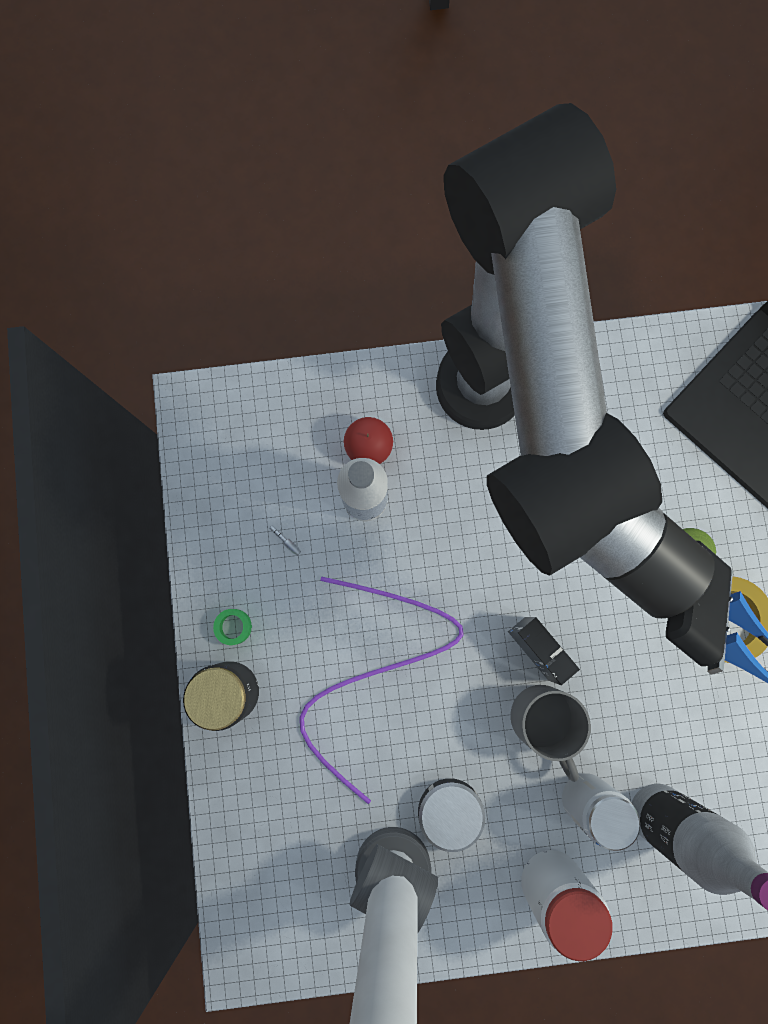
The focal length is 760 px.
In real life, the jar seen at x=566, y=906 is about 147 millimeters long.
To grasp the jar seen at x=566, y=906, the gripper must open about 75 millimeters.
